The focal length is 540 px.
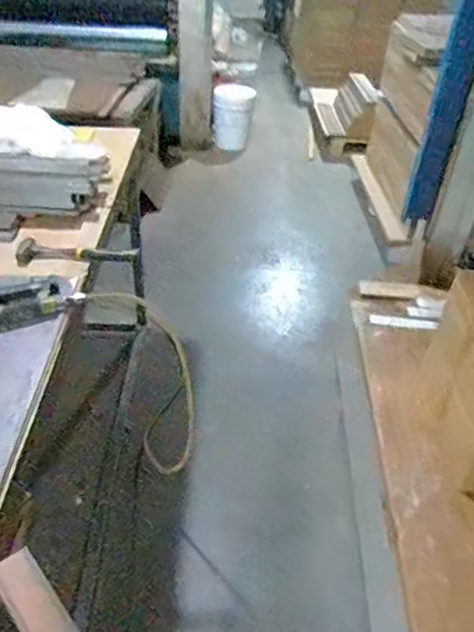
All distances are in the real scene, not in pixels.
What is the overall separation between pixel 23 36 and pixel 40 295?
1958mm

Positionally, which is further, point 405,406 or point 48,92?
point 48,92

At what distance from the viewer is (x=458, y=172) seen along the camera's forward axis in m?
1.99

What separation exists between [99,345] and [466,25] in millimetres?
1661

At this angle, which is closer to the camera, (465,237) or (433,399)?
(433,399)

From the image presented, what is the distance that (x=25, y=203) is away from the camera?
1303mm

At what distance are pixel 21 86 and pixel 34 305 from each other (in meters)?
1.85

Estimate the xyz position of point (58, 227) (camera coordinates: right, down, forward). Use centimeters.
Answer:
(-44.7, -22.0, 137.0)

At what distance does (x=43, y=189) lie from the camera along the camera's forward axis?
1.32m

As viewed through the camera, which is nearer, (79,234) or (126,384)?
(79,234)

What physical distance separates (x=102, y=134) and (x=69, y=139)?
10.9 centimetres

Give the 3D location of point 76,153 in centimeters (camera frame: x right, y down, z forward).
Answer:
(-49.8, -50.3, 170.4)

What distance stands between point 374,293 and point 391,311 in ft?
0.32

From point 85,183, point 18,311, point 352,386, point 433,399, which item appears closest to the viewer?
point 18,311

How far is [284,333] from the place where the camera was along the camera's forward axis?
243.7 cm

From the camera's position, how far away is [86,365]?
7.023ft

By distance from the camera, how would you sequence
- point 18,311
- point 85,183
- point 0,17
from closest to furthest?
point 18,311
point 85,183
point 0,17

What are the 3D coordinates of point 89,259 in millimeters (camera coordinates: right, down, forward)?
(-336, -127, 1240)

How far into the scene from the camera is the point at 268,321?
249.6 cm

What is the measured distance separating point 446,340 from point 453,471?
355 mm

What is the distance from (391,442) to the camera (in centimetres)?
161.1

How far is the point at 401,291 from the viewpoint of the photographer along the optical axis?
213.9 centimetres

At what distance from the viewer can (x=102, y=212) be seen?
1.43 metres
